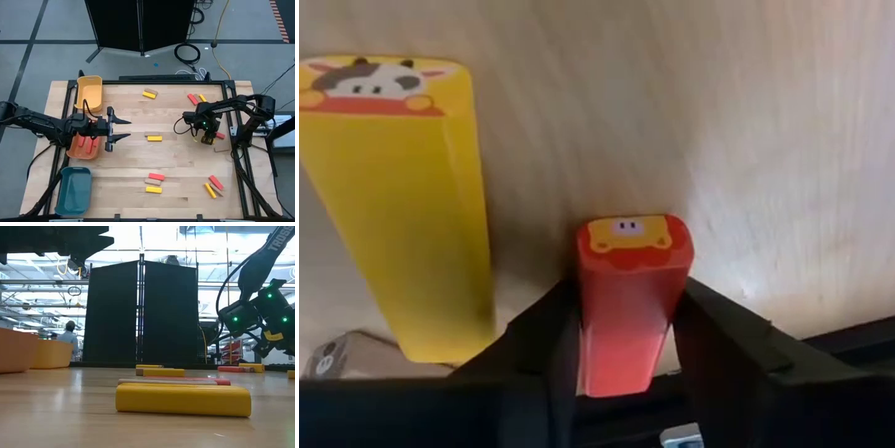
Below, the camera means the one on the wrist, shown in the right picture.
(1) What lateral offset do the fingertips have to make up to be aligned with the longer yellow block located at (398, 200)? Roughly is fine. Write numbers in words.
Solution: Left by four centimetres.
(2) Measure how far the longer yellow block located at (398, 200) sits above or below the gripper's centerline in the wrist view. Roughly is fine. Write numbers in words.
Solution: Up by four centimetres.
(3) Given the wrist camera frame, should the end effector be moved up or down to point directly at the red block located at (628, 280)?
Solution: Up.
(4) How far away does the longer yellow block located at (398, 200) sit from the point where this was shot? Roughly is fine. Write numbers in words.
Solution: Six centimetres.
